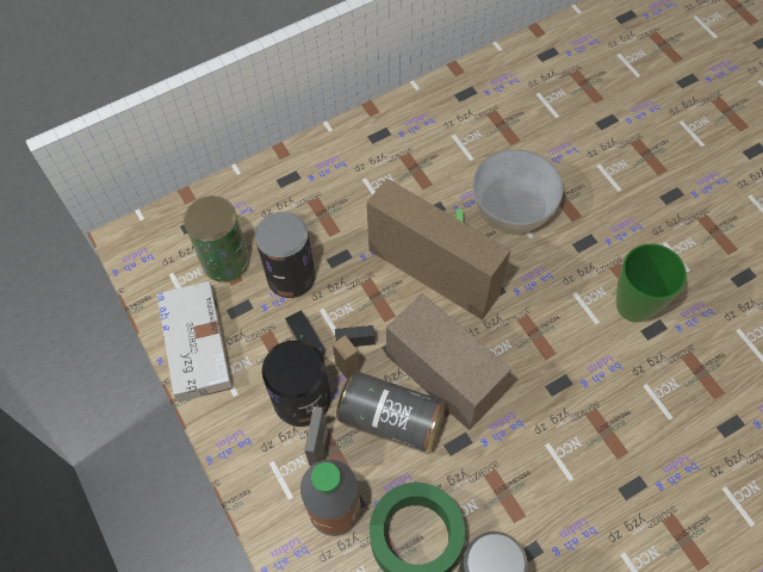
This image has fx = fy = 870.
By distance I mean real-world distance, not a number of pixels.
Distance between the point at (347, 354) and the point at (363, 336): 6.0 centimetres
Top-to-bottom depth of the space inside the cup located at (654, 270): 9.7 centimetres
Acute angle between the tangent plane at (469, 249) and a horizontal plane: 0 degrees
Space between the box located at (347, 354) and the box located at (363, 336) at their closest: 1.2 centimetres
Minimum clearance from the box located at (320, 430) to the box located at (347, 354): 7.1 centimetres
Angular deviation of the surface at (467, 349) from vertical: 90 degrees
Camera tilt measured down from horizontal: 63 degrees
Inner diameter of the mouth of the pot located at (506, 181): 11.8 centimetres
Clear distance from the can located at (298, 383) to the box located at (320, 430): 0.9 centimetres
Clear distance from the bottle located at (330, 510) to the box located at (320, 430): 1.7 centimetres
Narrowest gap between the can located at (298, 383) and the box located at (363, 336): 4.5 centimetres
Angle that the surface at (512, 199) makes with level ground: 0 degrees
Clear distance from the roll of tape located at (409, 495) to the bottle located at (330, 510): 1.7 centimetres
